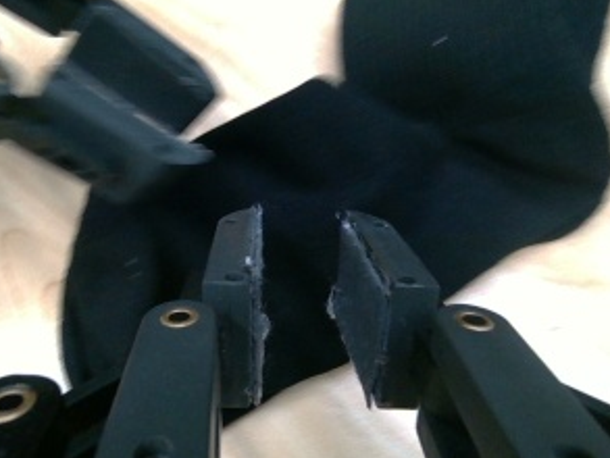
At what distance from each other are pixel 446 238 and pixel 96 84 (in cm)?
11.4

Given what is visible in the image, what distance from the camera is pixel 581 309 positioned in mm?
146

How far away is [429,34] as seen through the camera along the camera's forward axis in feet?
0.553

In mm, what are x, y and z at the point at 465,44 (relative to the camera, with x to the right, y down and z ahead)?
(56, -65, 164)

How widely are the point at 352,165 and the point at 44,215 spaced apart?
0.114m

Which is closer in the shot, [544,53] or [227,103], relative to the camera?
[544,53]

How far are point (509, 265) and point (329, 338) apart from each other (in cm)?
6.5

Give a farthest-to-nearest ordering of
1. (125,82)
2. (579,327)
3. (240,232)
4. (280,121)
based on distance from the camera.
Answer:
(280,121) → (579,327) → (125,82) → (240,232)

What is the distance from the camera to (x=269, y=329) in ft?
0.390

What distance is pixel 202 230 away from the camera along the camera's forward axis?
153mm

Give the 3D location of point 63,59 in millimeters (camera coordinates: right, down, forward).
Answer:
(-65, -46, 116)

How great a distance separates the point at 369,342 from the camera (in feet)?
0.273

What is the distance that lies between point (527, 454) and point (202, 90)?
112 mm

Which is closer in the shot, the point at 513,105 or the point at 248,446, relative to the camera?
the point at 248,446

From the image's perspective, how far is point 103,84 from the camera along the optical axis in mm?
122

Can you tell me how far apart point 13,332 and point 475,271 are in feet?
0.477

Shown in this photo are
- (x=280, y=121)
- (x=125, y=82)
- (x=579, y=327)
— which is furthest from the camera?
(x=280, y=121)

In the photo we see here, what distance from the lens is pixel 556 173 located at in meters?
0.159

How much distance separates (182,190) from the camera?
16.0 cm

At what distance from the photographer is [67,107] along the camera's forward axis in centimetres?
9.2

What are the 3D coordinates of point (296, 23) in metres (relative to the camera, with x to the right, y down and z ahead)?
(-0.004, -0.097, 0.215)

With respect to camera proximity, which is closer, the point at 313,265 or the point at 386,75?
the point at 313,265

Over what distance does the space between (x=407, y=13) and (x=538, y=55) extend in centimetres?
4.8
